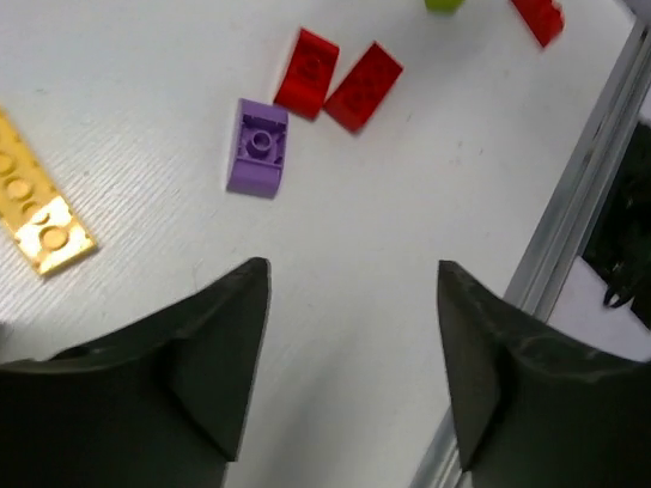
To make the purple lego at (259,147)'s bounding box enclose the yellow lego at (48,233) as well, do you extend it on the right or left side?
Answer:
Left
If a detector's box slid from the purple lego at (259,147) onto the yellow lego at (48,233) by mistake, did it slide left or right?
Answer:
Left
